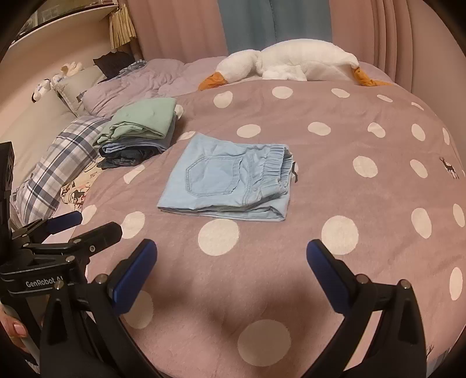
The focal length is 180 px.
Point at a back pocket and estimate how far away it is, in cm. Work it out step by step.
Location: (212, 175)
Opposite edges: (185, 177), (239, 175)
Size in the image = sqrt((239 - 185)**2 + (177 - 175)**2) = 54 px
Physical size ~ 10.7 cm
Depth = focal length * physical size / size in the image = 180 * 10.7 / 54 = 35.7 cm
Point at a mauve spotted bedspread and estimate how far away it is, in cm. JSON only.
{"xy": [232, 301], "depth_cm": 20.5}
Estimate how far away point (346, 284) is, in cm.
6.0
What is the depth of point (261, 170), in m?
0.30
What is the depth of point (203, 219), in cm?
30.1
